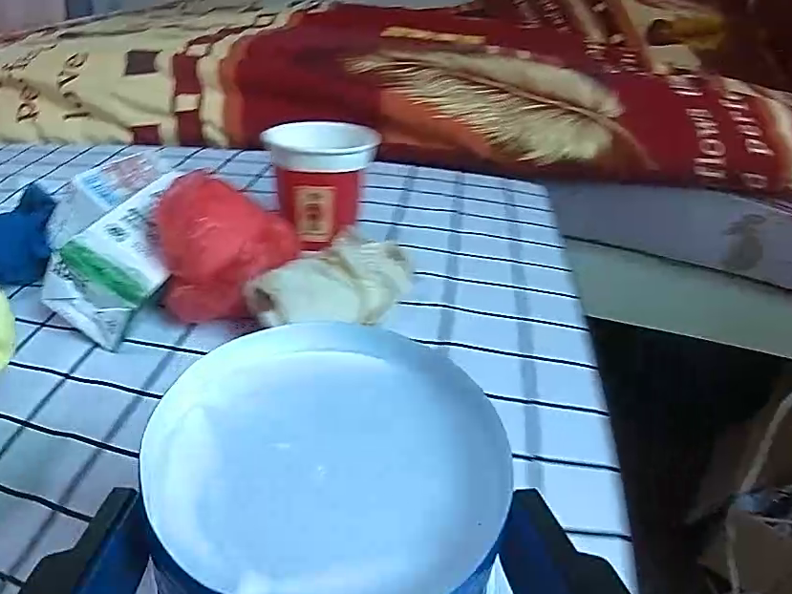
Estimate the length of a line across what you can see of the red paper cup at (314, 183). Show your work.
Actual size ≈ 5.6 cm
Edges: (277, 192), (364, 172)
Size in pixels = √((364 − 277)² + (192 − 172)²) = 89 px
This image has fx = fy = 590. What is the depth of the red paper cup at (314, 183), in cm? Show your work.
Distance = focal length × actual size / size in pixels = 590 × 5.6 / 89 = 37.1 cm
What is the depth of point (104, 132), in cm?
64.5
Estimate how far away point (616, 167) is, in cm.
53.8
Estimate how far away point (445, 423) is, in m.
0.107
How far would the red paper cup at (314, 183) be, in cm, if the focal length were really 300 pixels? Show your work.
Distance = focal length × actual size / size in pixels = 300 × 5.6 / 89 = 18.9 cm
